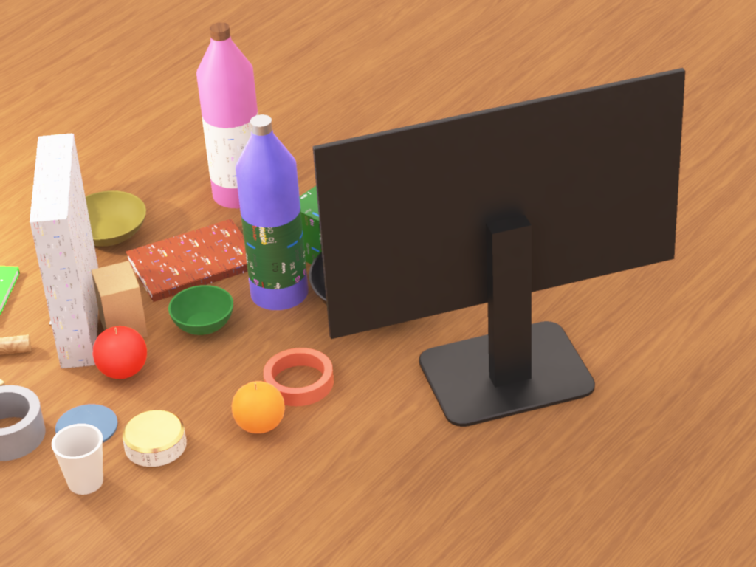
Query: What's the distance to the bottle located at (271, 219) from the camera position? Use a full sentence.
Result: The range from the camera to the bottle located at (271, 219) is 2.68 m.
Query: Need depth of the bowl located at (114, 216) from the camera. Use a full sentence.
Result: The bowl located at (114, 216) sits 2.98 m from the camera.
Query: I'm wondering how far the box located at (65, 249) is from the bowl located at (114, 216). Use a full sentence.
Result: A straight line from the bowl located at (114, 216) to the box located at (65, 249) would be 0.42 m long.
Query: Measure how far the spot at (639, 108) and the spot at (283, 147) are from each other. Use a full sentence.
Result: The vector from the spot at (639, 108) to the spot at (283, 147) has a length of 0.53 m.
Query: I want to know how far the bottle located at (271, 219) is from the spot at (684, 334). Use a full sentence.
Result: The actual distance between the bottle located at (271, 219) and the spot at (684, 334) is close to 0.62 m.
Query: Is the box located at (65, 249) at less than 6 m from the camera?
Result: yes
